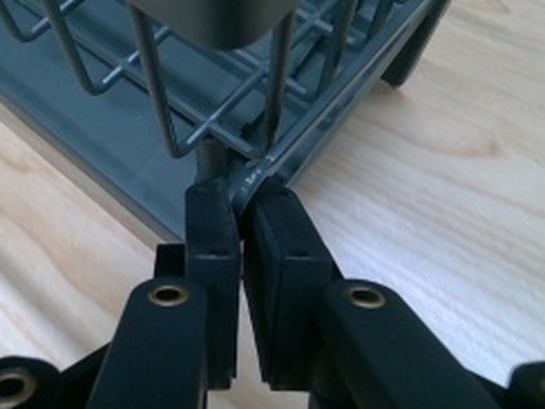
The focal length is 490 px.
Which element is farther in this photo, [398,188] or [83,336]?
[398,188]

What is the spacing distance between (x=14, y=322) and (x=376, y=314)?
110mm

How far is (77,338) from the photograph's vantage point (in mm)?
132

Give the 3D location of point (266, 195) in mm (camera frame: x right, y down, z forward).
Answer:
(-1, -2, 96)

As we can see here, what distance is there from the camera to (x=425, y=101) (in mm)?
174

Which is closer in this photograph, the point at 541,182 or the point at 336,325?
the point at 336,325

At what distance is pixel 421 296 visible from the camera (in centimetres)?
14.6

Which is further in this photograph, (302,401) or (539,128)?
(539,128)

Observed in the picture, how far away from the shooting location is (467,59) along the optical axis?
0.602 ft

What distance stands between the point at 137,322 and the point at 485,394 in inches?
1.61

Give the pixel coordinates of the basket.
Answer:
[193, 59]

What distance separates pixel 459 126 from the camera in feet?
0.560

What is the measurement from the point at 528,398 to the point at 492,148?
123 mm

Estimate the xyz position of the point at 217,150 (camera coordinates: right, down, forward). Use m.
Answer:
(-0.012, -0.012, 0.106)

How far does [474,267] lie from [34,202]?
13.5 centimetres

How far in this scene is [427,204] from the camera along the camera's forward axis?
15.8 cm

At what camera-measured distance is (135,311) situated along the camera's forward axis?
0.208ft

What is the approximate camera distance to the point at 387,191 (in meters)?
0.159
